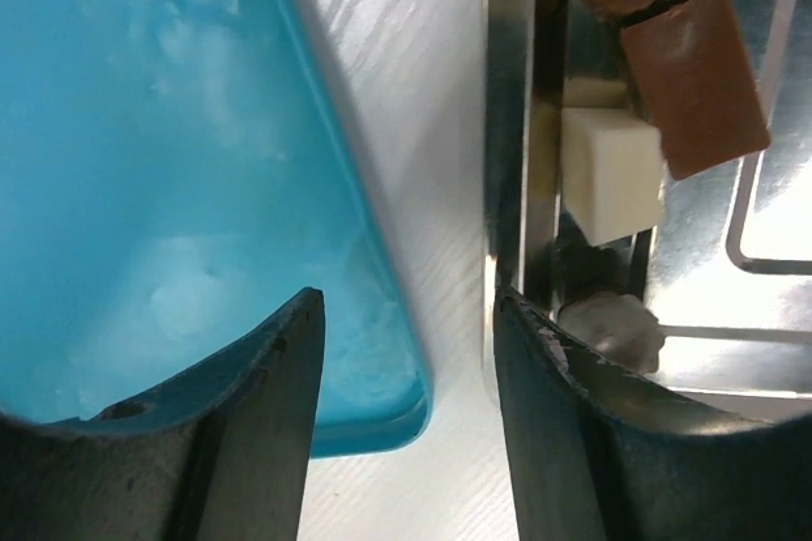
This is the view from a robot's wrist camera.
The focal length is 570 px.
Find the distance between the tray at (106, 191) and the camera.
a. 7 cm b. 11 cm c. 4 cm d. 17 cm
Answer: d. 17 cm
How far must the arm move sideways so the gripper is aligned with the tray at (106, 191)?
a. 9 cm left b. 9 cm right
Answer: a. 9 cm left
